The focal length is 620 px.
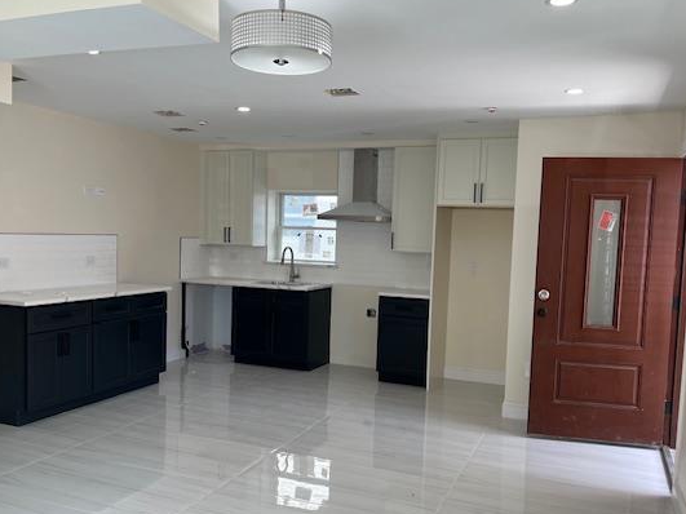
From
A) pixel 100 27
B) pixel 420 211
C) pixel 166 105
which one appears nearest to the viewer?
pixel 100 27

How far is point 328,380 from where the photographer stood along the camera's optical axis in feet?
19.8

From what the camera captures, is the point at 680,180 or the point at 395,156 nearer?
the point at 680,180

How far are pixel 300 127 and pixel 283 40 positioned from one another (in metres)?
3.36

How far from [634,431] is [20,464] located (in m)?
4.07

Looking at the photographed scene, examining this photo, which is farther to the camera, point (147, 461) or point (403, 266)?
point (403, 266)

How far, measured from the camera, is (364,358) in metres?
6.63

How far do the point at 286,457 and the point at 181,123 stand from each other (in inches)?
126

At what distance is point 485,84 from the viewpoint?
12.7 ft

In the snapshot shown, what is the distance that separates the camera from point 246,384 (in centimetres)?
577

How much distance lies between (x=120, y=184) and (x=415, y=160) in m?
2.86

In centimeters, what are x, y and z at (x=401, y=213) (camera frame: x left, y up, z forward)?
(-58, 43, 614)

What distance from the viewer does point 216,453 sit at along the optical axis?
3.97 meters

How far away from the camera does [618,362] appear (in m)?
4.35

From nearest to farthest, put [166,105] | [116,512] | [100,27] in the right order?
[100,27], [116,512], [166,105]

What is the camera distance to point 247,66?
2.50 meters

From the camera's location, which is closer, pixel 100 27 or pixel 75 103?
pixel 100 27

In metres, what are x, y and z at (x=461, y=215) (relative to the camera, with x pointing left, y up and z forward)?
(-1.20, 0.42, 6.23)

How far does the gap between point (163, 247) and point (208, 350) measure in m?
1.44

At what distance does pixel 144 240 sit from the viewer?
6238mm

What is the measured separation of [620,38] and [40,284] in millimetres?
4557

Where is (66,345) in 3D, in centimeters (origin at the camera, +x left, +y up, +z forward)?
(208, -67, 463)

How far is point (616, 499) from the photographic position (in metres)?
3.48
